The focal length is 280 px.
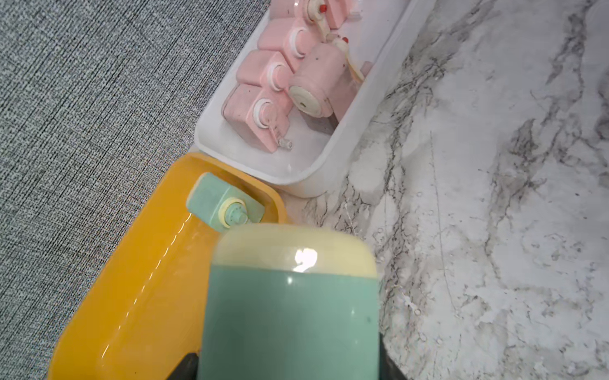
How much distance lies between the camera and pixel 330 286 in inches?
3.00

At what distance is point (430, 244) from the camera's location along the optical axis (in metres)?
0.270

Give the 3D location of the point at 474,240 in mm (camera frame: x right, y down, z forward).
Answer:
(149, 43, 258)

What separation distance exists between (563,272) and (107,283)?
1.686 feet

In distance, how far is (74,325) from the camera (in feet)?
1.173

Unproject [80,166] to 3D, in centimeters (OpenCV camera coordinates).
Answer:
(-38.8, -3.8, 44.7)

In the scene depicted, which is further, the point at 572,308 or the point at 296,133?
the point at 296,133

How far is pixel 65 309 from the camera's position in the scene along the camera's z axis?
1.546 feet

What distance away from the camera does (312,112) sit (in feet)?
1.109

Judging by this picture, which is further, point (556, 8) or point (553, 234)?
point (556, 8)

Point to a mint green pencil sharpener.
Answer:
(288, 299)

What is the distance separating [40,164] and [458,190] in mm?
589

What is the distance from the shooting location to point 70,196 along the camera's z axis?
44.6 centimetres

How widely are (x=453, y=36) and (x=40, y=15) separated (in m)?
0.563

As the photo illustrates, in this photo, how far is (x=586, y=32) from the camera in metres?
0.300

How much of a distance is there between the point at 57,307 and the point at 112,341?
0.189 meters

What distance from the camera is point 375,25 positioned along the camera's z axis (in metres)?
0.419

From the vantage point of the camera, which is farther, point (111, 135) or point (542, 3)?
point (111, 135)
